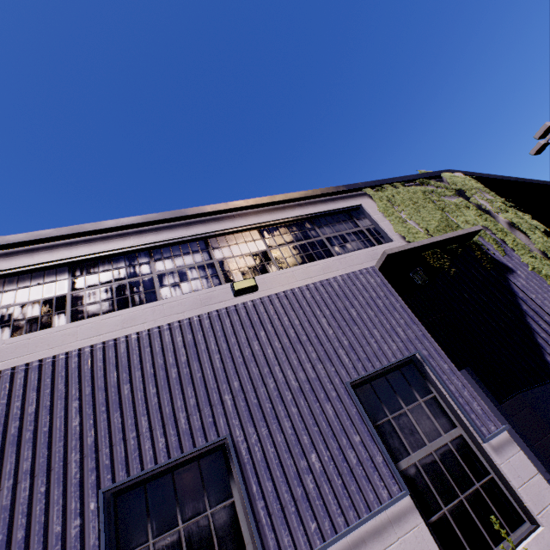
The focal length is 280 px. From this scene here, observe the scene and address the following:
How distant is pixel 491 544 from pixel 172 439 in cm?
434

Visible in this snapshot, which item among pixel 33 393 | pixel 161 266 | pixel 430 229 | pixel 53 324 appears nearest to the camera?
pixel 33 393

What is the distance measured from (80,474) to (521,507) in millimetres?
5804

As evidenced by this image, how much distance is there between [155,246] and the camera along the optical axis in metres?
5.83

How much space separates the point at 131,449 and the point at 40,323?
8.81 feet

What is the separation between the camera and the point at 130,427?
3.70 metres

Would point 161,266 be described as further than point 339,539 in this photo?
Yes

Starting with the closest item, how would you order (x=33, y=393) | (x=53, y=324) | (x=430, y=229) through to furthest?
(x=33, y=393) → (x=53, y=324) → (x=430, y=229)

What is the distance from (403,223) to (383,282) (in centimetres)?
220

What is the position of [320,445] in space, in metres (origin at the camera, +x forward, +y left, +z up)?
(3.84, -0.64, -2.38)

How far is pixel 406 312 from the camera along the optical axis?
17.9ft

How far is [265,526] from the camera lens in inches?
128

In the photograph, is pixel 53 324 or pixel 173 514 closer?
pixel 173 514

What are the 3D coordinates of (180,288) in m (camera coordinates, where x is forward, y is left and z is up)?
(5.32, 1.84, -0.26)

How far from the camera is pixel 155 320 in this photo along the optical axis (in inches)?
185

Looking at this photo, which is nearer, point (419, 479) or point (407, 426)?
point (419, 479)

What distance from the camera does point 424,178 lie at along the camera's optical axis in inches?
343

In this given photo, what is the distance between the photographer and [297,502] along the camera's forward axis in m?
3.43

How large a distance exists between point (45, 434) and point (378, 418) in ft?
15.2

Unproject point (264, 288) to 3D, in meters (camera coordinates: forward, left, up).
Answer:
(5.39, 0.21, -0.26)

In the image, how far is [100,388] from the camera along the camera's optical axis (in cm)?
394

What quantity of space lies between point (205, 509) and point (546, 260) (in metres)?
8.91

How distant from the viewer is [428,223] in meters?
7.16
